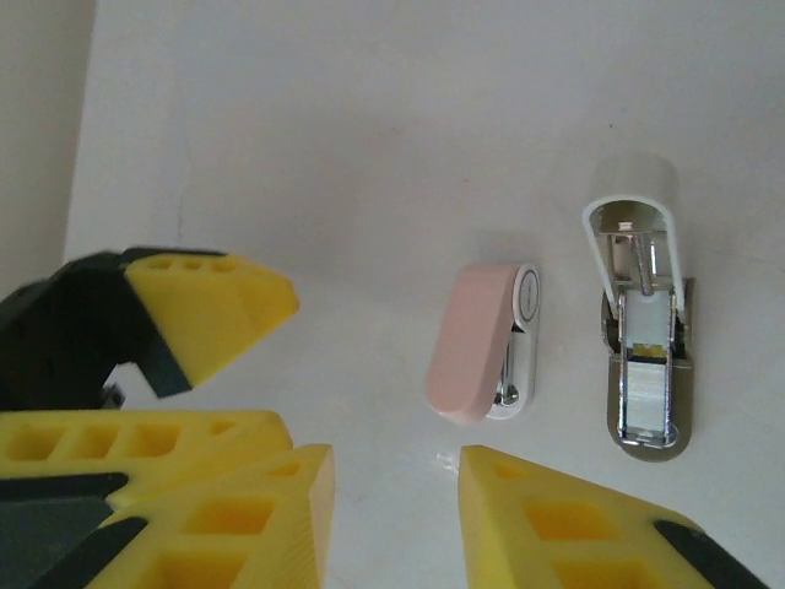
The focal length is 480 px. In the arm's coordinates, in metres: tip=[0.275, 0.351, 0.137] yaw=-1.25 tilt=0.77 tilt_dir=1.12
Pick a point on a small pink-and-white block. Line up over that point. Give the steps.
Small pink-and-white block: at (485, 344)
Where the gripper would land: (569, 387)
Offset right in the image ~ -0.020 m
Offset up in the image ~ 0.019 m
Image right, in the arm's axes = (cos(yaw), sin(yaw)) = (cos(-1.25), sin(-1.25)) = (0.315, -0.949)
Image up, in the arm's axes = (-sin(yaw), cos(yaw)) = (0.949, 0.315)
Move = offset right * image right + offset up * image up = -0.020 * (0.315, -0.949) + 0.019 * (0.949, 0.315) = (0.012, 0.025) m
New position = tip + move = (0.275, 0.351) + (0.012, 0.025) = (0.287, 0.376) m
Distance to move = sqrt(0.012**2 + 0.025**2) = 0.028 m
Lined up already (within 0.02 m)? 0.028 >= 0.02, so no
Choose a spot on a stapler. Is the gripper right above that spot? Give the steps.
Stapler: at (643, 335)
Where the gripper would land: (569, 387)
Offset right in the image ~ 0.030 m
Offset up in the image ~ 0.023 m
Image right, in the arm's axes = (cos(yaw), sin(yaw)) = (cos(-1.25), sin(-1.25)) = (0.315, -0.949)
Image up, in the arm's axes = (-sin(yaw), cos(yaw)) = (0.949, 0.315)
Move = offset right * image right + offset up * image up = 0.030 * (0.315, -0.949) + 0.023 * (0.949, 0.315) = (0.031, -0.021) m
New position = tip + move = (0.275, 0.351) + (0.031, -0.021) = (0.306, 0.330) m
Distance to move = sqrt(0.031**2 + (-0.021)**2) = 0.037 m
Lined up (within 0.02 m)? 0.037 >= 0.02, so no
